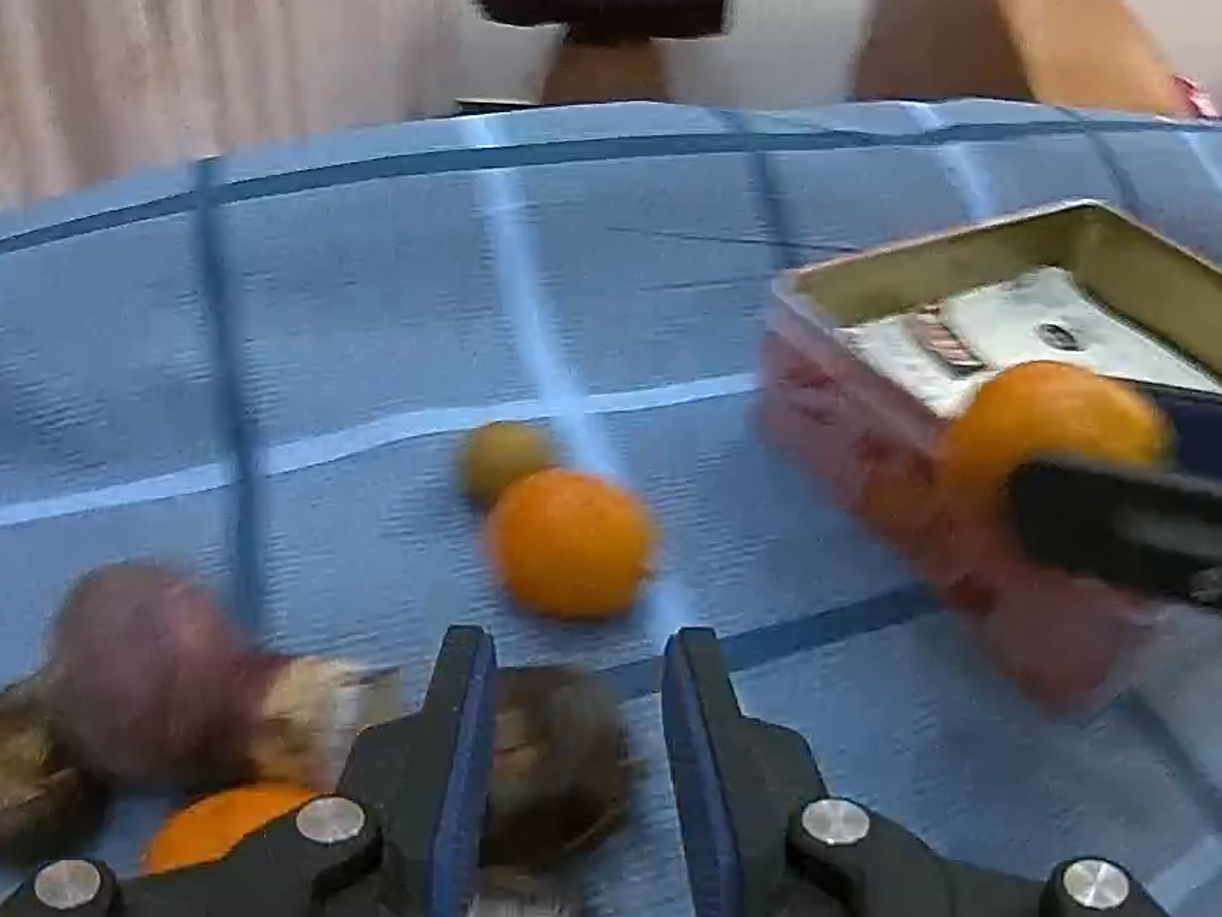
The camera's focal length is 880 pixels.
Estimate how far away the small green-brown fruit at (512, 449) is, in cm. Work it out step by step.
Real size: about 2.8 cm
Edge pixels: (461, 482), (545, 429)
Apparent size = sqrt((545 - 461)^2 + (482 - 429)^2) = 99 px
Depth = focal length * real size / apparent size = 880 * 2.8 / 99 = 24.9 cm
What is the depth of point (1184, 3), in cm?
191.1
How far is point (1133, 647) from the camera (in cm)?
16.7
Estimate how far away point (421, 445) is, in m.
0.264
